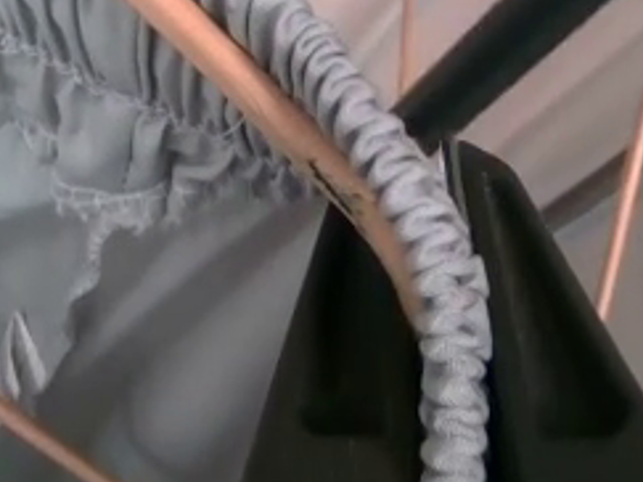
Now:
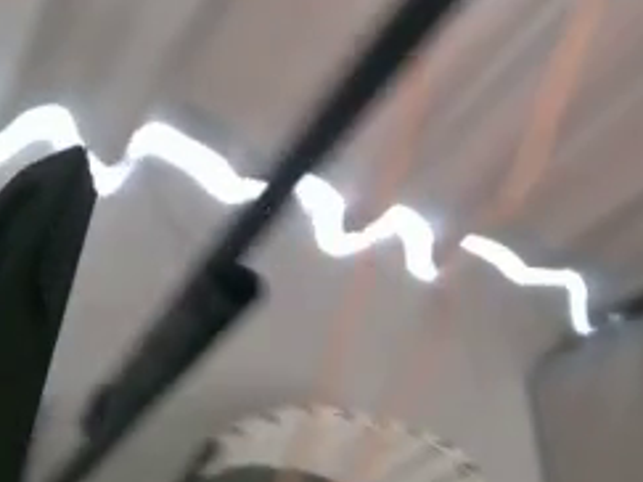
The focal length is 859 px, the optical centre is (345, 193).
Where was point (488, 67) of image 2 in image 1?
[387, 6]
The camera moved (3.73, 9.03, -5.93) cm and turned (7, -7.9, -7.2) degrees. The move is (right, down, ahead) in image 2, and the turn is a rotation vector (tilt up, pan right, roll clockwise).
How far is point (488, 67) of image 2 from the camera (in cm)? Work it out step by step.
Same point in image 1: (387, 6)
Lens distortion: small
With the camera's turn undone = (387, 6) rotated by (-7, 7.9, 7.2) degrees = (522, 125)
Parallax in y = 125 - 67 = 58 px
Pixels from centre = 125 - 193 = -68 px
Depth = (focal length · move down - pixels from centre · move ahead) / parallax = (859 · 9.03 - (-68) · (-5.93)) / 58 = (7756.77 - 403.24) / 58 = 7353.53 / 58 = 126.8 cm
